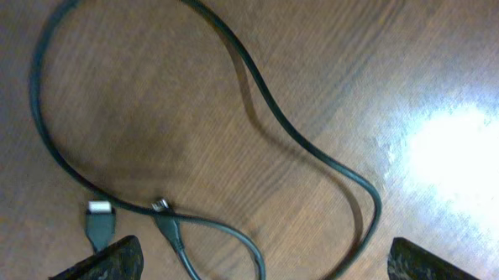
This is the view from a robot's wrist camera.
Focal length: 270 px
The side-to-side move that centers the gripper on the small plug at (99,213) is 13.4 centimetres to the left.
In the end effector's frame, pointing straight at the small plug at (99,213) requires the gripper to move down.
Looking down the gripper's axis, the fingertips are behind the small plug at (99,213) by 10.4 centimetres.
